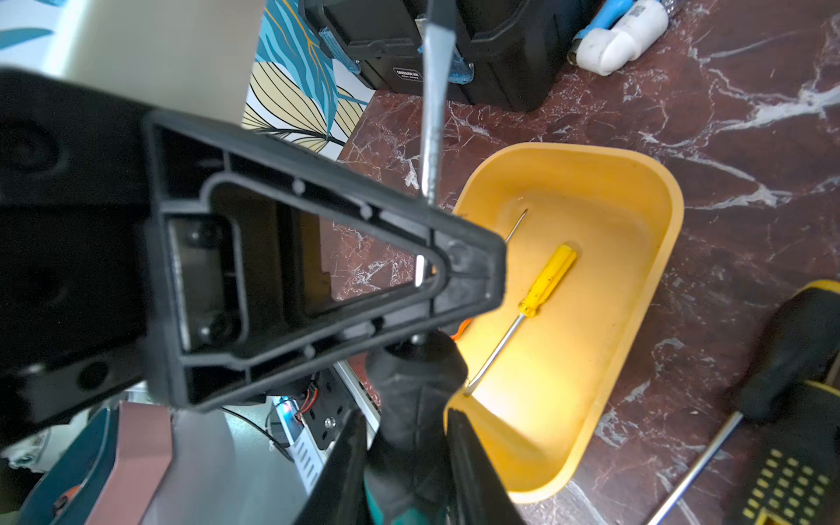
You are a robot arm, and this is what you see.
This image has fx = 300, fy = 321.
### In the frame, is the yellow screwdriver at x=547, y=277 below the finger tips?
No.

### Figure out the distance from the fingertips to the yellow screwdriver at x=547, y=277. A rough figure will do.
That's about 20 cm.

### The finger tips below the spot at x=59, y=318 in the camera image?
Yes.

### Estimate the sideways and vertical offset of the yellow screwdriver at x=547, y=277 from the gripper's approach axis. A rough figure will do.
Go 12 cm right and 4 cm down.

